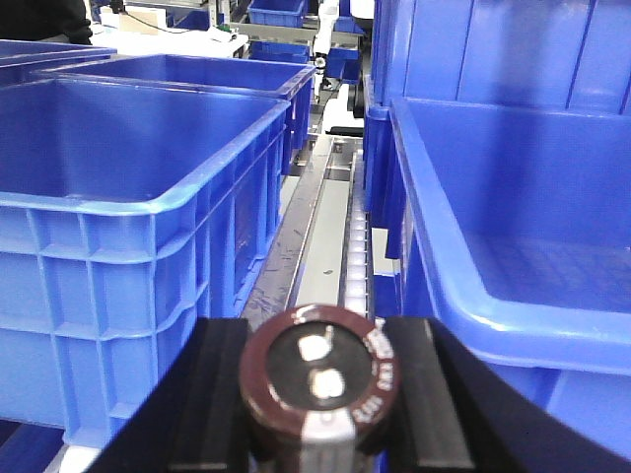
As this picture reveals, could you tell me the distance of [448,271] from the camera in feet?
0.63

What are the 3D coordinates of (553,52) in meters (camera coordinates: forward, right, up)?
(0.554, 0.269, 0.188)

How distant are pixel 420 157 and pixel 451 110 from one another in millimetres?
268

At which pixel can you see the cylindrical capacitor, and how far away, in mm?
(317, 379), 82 mm

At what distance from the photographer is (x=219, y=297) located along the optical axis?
1.237ft

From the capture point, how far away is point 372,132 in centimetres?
62.6

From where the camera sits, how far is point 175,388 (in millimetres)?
84

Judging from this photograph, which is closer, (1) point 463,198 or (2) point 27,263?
(2) point 27,263

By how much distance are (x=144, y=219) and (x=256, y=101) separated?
39.1 centimetres

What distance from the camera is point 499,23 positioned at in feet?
1.81

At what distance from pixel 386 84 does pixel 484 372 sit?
553mm

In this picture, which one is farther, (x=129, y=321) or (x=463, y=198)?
(x=463, y=198)

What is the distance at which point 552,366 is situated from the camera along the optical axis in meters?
0.17

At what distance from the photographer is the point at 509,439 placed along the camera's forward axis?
0.226 ft

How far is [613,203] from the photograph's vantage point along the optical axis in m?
0.59

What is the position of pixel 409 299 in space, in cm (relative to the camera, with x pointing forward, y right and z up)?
(28.6, 5.6, -4.6)

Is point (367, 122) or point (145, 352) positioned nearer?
point (145, 352)

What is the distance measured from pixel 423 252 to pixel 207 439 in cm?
16.5
